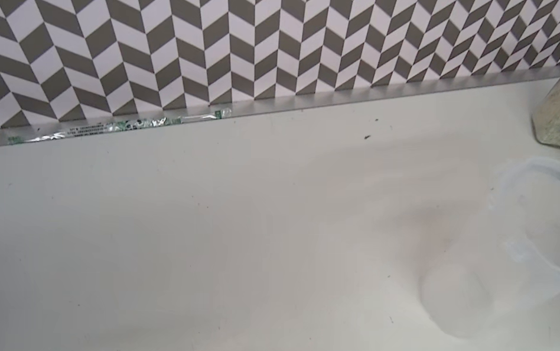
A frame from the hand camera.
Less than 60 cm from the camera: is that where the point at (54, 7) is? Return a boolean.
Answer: True
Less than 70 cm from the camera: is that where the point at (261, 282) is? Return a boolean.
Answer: True
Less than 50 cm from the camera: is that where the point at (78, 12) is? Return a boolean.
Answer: True
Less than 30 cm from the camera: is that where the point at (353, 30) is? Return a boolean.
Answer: False
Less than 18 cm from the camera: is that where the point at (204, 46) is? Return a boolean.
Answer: False
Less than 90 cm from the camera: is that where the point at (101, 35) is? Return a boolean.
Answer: True
